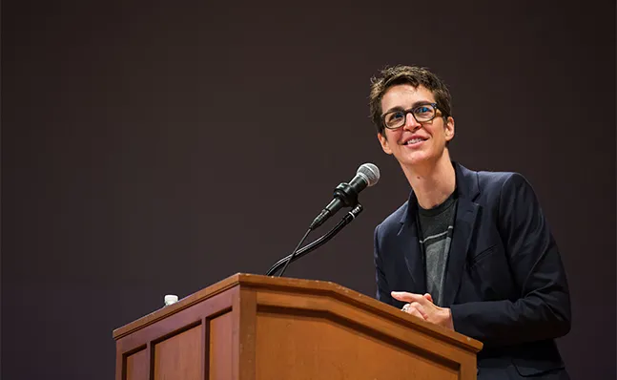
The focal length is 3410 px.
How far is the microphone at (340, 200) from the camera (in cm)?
783.0
